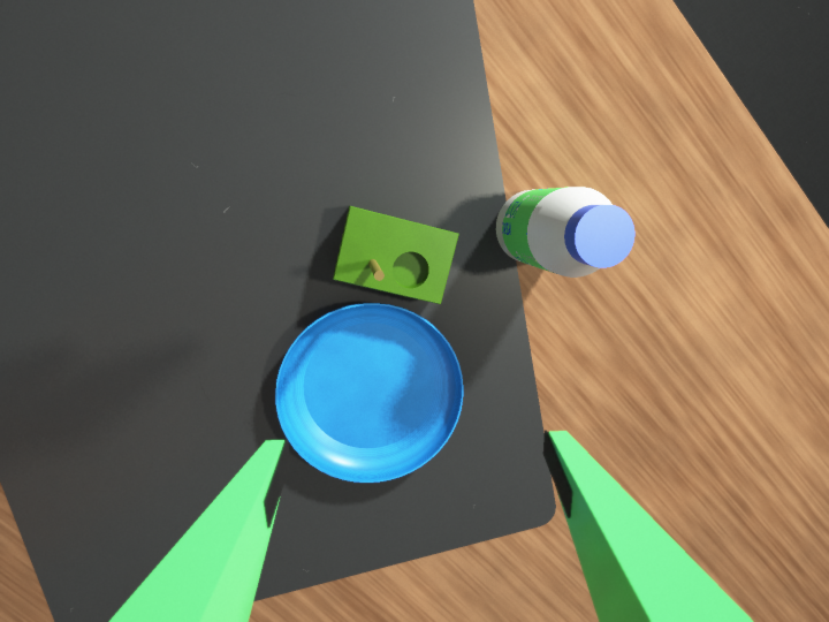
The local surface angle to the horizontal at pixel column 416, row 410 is 0°.
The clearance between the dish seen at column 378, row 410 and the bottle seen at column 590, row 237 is 6.7 centimetres.
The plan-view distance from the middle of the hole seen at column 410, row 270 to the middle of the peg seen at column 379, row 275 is 2.3 centimetres.
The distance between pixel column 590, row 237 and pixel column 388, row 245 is 11.8 centimetres.
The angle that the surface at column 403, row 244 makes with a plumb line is 90°.
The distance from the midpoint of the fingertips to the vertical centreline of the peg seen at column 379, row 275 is 2.3 centimetres.
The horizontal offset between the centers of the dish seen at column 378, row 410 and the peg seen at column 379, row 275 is 8.5 centimetres.
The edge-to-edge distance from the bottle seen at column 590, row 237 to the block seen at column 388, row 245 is 3.1 centimetres.
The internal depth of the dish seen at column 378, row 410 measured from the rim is 1.8 centimetres.
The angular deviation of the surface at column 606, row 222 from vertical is 90°.
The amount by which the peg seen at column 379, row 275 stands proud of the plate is 5.8 centimetres.
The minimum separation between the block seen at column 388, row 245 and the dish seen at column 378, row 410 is 0.9 centimetres.
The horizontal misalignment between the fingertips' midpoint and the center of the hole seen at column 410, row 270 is 3.0 centimetres.
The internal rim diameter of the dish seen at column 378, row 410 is 11.7 centimetres.
